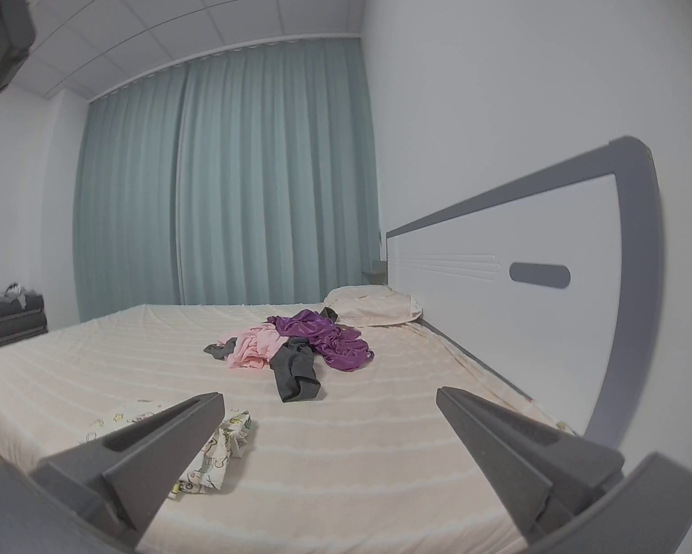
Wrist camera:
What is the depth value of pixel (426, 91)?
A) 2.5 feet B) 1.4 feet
A) 2.5 feet
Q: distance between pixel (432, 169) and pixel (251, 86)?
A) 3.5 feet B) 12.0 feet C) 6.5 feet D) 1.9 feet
C) 6.5 feet
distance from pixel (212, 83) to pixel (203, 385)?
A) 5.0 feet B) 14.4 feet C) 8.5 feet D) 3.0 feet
C) 8.5 feet
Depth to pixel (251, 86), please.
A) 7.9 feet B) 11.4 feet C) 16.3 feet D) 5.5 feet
D) 5.5 feet
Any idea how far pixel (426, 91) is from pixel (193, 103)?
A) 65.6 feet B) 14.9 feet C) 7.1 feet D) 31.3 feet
C) 7.1 feet
